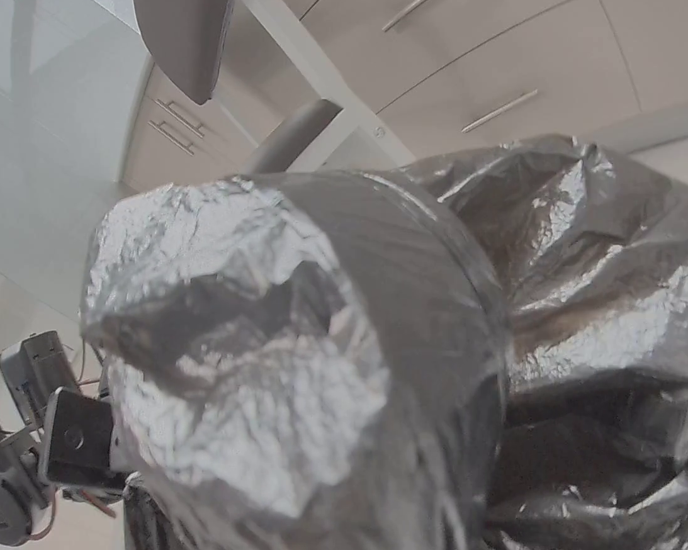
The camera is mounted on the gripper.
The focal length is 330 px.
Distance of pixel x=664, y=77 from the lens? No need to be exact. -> 0.33 m or so.
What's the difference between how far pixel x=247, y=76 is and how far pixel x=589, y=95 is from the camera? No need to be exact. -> Pixel x=247, y=76 is farther by 0.22 m.
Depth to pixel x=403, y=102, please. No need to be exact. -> Around 0.59 m.
